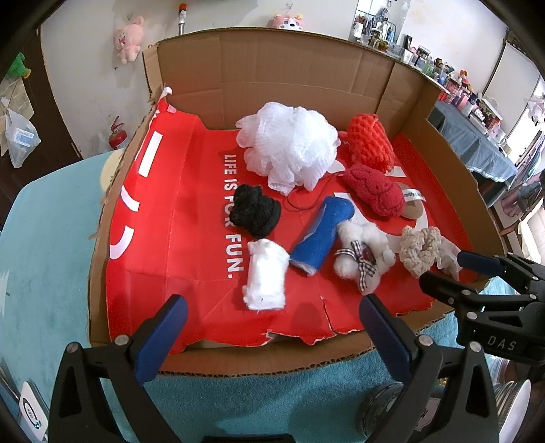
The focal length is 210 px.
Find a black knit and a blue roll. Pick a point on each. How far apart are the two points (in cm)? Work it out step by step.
Black knit: at (256, 213), depth ≈ 15.6 cm
Blue roll: at (309, 254), depth ≈ 15.5 cm
Offset in the image plane ≈ 5.1 cm
Depth offset = 15.6 − 15.5 = 0.1 cm
Total distance = √(offset in the image plane² + depth offset²) = √(5.1² + 0.1²) = 5.1 cm
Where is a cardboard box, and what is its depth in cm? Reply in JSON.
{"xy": [222, 74], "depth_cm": 17.6}
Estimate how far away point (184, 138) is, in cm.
19.5
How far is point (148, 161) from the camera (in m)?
0.16
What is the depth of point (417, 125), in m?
0.23
